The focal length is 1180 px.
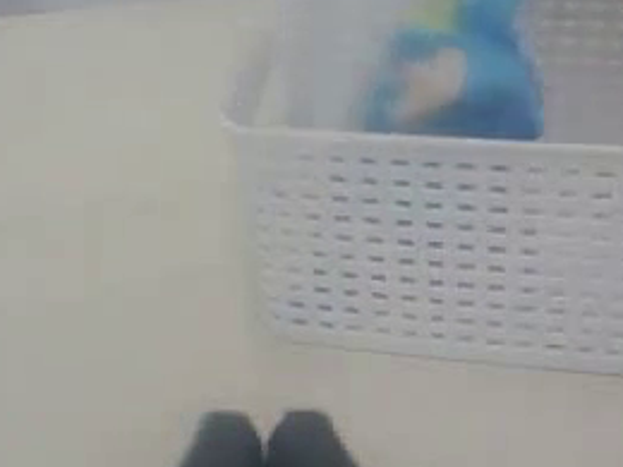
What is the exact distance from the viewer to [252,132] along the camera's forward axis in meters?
0.355

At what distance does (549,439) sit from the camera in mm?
373

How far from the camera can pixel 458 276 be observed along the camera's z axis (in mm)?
379

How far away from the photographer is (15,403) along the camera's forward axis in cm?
39.7

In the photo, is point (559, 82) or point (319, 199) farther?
point (559, 82)

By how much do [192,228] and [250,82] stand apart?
3.82 inches

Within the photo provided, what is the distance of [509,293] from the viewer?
0.380 m

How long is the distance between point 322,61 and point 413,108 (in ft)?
0.325

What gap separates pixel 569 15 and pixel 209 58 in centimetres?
20.5

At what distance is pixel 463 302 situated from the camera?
1.268 feet

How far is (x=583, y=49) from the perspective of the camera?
0.474m

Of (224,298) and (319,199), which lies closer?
(319,199)

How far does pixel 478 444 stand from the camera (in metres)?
0.373

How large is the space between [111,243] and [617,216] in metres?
0.208

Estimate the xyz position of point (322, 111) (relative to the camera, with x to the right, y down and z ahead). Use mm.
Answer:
(5, -52, 503)

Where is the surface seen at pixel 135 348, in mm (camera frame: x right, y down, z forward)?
(-63, 41, 417)

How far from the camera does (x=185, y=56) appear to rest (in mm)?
608

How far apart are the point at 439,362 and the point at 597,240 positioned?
0.075 metres

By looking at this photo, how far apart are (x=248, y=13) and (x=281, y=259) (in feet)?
0.942

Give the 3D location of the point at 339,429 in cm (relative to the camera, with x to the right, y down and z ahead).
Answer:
(0.9, 6.3, 37.9)
